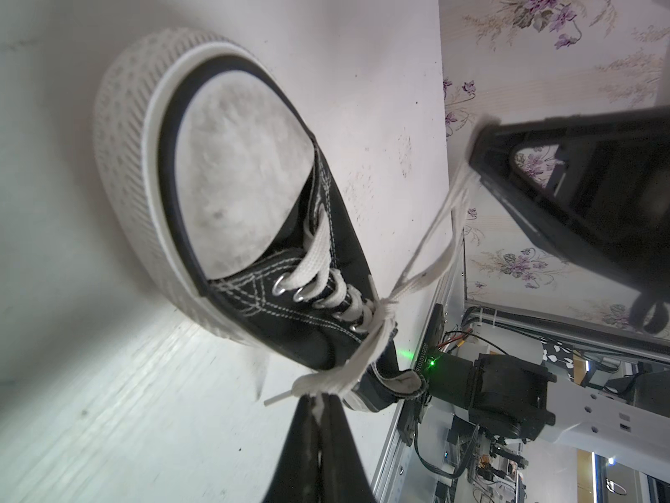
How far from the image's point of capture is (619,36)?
36.2 cm

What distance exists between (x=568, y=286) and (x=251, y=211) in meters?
0.754

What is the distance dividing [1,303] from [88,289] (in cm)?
1.8

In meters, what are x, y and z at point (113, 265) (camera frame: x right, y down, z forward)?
(-0.071, 0.004, 0.088)

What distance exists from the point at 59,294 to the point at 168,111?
0.194 ft

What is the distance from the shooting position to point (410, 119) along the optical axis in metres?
0.293

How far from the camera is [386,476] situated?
1.203 feet

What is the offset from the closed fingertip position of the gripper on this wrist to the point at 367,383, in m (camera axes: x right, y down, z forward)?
(0.025, 0.033, 0.094)

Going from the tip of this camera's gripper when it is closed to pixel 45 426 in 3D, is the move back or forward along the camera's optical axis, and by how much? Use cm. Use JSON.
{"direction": "back", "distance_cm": 1.8}

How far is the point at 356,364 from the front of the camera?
118 mm

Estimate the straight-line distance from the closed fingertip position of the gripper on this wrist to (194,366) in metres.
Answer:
0.059

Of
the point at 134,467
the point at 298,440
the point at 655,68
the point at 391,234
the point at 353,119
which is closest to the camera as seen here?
the point at 298,440

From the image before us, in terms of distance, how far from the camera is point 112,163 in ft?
0.215

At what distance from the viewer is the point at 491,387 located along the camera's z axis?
378 millimetres

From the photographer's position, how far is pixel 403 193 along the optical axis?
0.303 meters

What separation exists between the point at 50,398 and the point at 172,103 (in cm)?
8.6

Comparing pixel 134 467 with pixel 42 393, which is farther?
pixel 134 467

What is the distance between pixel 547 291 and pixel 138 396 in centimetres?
78.2

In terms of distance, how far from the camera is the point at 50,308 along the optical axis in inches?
2.98

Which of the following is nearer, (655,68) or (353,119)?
(353,119)

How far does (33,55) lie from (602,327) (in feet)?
2.980

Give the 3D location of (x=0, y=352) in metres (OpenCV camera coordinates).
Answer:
(-0.086, 0.024, 0.069)

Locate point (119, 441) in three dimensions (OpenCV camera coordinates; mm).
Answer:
(-75, 62, 95)

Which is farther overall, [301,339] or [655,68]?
[655,68]

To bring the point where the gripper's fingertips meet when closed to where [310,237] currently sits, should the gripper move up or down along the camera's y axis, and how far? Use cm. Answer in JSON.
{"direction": "up", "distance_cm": 5.4}

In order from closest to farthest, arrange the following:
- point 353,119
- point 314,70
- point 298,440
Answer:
point 298,440
point 314,70
point 353,119

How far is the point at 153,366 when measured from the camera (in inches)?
4.04
